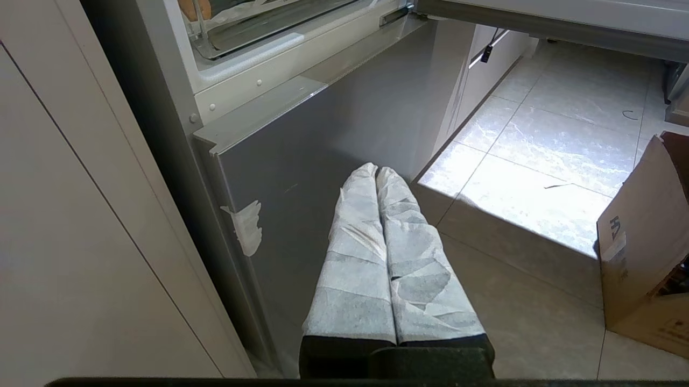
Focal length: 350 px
Q: I'd like to know how much farther the spot at (275, 345) is than the spot at (316, 134) from where the camera is.
[A] 18.6 cm
[B] 12.6 cm
[C] 8.6 cm
A: [A]
Q: what's the gap in depth from the spot at (148, 365) to the spot at (306, 237)
[A] 15.6 cm
[B] 7.4 cm
A: [A]
Q: Work out how far the spot at (282, 360) is from the camera's viewpoint.
[A] 83.0 cm
[B] 49.1 cm
A: [A]
Q: Give me the depth of the spot at (290, 334).
[A] 123.5 cm
[B] 80.4 cm
A: [B]
